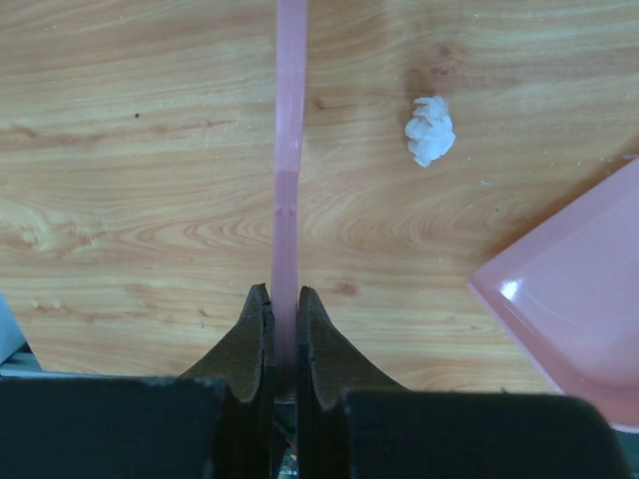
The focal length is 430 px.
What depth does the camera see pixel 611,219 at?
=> 26.8 centimeters.
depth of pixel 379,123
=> 27.3 centimeters.
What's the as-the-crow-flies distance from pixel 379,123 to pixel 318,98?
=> 4.2 centimeters.
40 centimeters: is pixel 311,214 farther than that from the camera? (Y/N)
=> N.
